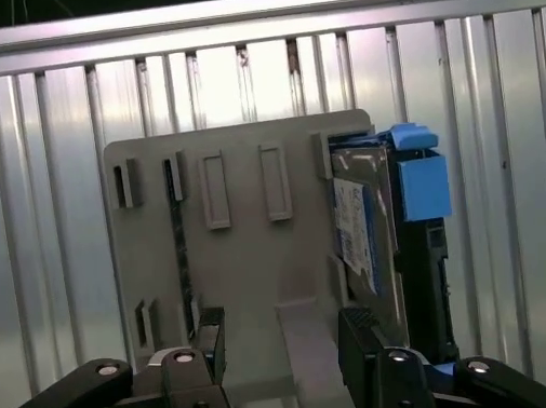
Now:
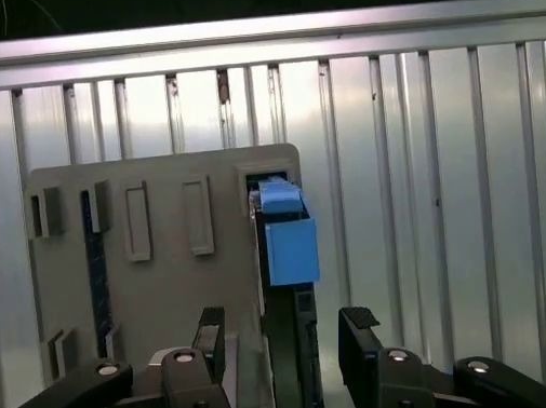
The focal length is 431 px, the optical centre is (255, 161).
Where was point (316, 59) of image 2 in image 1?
[383, 26]
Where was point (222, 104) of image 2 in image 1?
[291, 73]
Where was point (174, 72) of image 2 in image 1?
[244, 43]
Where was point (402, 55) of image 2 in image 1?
[467, 19]
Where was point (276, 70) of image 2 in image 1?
[343, 38]
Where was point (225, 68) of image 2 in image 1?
[294, 37]
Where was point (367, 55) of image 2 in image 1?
[432, 20]
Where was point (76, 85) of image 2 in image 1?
[148, 59]
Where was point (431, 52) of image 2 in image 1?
[496, 15]
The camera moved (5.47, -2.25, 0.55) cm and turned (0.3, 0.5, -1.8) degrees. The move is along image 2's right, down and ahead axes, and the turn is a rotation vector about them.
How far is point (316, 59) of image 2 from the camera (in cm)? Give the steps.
Same point in image 1: (383, 26)
Lens distortion: small
With the camera's turn undone = (383, 26) rotated by (-0.3, -0.5, 1.8) degrees = (383, 33)
Parallax in x = 383 − 316 = 67 px
Pixels from centre = 383 − 255 = 128 px
Depth = (focal length × move right − pixels from centre × move ahead) / parallax = (431 × 5.47 − 128 × 0.55) / 67 = (2357.57 − 70.4) / 67 = 2287.17 / 67 = 34.1 cm
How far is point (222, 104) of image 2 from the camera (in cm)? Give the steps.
Same point in image 1: (291, 73)
Lens distortion: small
With the camera's turn undone = (291, 73) rotated by (-0.3, -0.5, 1.8) degrees = (290, 77)
Parallax in x = 290 − 222 = 68 px
Pixels from centre = 290 − 255 = 35 px
Depth = (focal length × move right − pixels from centre × move ahead) / parallax = (431 × 5.47 − 35 × 0.55) / 68 = (2357.57 − 19.25) / 68 = 2338.32 / 68 = 34.4 cm
